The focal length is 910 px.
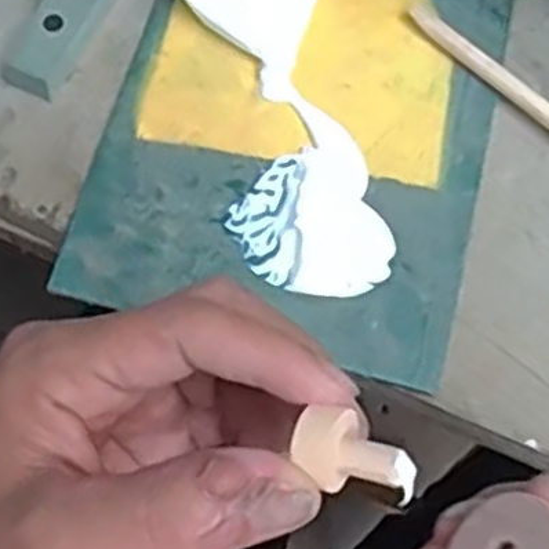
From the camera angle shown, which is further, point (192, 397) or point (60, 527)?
point (192, 397)

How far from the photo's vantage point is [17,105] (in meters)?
0.36

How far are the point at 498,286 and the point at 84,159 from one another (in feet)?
0.55

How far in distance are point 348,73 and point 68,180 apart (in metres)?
0.12

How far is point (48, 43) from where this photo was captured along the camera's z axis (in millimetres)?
358

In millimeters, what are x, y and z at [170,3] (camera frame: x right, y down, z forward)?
(-44, -114, 380)

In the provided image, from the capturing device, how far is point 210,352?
8.12 inches

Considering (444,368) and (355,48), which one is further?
(355,48)

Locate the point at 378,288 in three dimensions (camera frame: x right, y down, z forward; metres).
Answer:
(0.038, 0.005, 0.336)

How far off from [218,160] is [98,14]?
83 millimetres

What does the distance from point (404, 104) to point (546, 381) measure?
121mm

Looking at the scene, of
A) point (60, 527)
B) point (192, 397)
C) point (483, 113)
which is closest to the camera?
point (60, 527)

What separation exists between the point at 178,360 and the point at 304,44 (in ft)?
0.65

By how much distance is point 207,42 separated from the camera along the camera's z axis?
370 millimetres

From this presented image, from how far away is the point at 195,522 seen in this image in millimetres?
192

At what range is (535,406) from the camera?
330mm

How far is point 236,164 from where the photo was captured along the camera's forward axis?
13.89 inches

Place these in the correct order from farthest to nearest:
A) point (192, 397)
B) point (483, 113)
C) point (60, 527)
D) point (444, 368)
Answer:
point (483, 113)
point (444, 368)
point (192, 397)
point (60, 527)

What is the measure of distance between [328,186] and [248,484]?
172mm

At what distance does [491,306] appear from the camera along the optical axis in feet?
1.12

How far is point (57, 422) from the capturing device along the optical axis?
0.696 feet

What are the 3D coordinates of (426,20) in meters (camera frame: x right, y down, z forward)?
(0.062, -0.104, 0.375)
